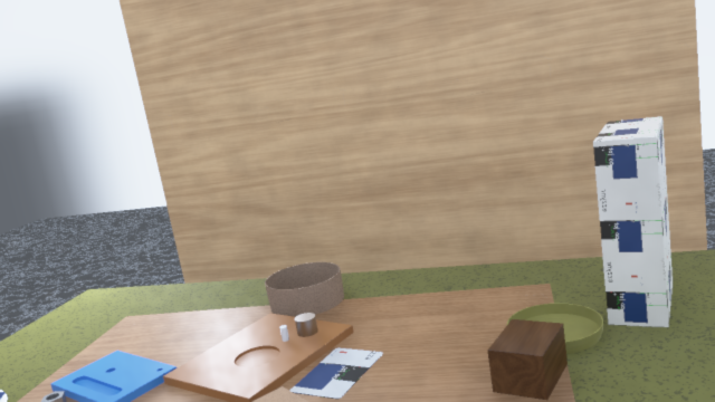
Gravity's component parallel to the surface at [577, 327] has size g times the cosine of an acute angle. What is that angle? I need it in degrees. 90 degrees
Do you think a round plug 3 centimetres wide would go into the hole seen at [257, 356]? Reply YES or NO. YES
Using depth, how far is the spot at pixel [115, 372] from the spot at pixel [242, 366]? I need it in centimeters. 14 centimetres
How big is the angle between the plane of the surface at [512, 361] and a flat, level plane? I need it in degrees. 90 degrees
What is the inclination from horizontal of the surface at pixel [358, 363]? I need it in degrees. 0 degrees
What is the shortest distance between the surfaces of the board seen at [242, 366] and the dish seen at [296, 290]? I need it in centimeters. 1 centimetre
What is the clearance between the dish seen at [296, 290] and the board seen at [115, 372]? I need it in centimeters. 14 centimetres
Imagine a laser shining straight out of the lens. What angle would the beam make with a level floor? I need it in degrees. 13 degrees
